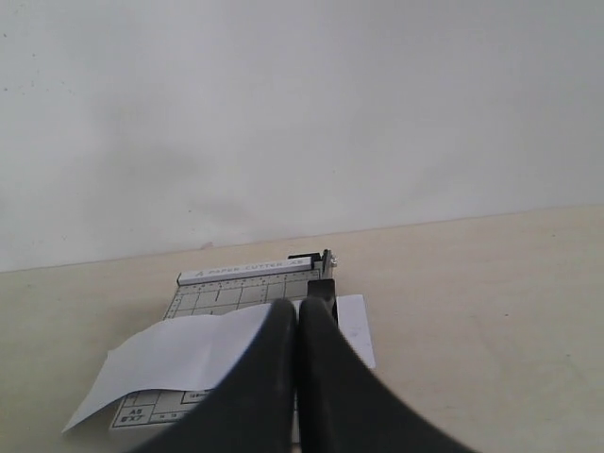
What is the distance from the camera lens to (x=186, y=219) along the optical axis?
2.338ft

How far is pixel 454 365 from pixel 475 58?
367 millimetres

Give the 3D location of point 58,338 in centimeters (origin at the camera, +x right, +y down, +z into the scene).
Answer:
(-29.1, 16.8, 57.5)

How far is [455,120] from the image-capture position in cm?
61.7

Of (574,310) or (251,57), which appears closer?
(574,310)

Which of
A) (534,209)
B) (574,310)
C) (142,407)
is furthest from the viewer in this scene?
(534,209)

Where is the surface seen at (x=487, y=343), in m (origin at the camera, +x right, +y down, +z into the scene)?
(0.181, 0.137, 0.449)

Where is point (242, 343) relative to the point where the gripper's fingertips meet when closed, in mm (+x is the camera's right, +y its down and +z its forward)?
(-53, 103, 328)

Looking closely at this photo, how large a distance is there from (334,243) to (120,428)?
37.3 cm

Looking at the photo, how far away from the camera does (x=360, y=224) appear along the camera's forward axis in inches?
27.34

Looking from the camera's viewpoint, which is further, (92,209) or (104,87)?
(92,209)

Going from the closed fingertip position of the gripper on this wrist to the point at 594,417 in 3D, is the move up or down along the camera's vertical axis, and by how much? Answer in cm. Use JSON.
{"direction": "down", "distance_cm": 13.3}

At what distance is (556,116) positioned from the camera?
605 millimetres

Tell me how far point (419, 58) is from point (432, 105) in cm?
6.3

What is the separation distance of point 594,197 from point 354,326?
425 millimetres

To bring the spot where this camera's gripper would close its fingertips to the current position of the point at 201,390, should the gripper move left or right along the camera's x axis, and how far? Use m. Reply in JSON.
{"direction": "left", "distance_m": 0.082}

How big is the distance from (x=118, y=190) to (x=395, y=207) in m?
0.41

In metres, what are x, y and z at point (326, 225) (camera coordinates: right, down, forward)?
(0.043, 0.037, 0.700)

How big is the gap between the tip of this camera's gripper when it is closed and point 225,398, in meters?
0.05

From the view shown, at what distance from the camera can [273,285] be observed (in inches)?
21.03

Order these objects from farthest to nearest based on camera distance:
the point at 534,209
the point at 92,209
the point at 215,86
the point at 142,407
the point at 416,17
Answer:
1. the point at 92,209
2. the point at 534,209
3. the point at 215,86
4. the point at 416,17
5. the point at 142,407

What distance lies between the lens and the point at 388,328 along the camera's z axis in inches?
19.31

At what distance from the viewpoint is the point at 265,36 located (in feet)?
1.93

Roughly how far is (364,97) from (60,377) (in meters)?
0.48

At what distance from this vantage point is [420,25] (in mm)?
568

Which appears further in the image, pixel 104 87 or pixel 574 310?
pixel 104 87

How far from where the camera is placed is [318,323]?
102 millimetres
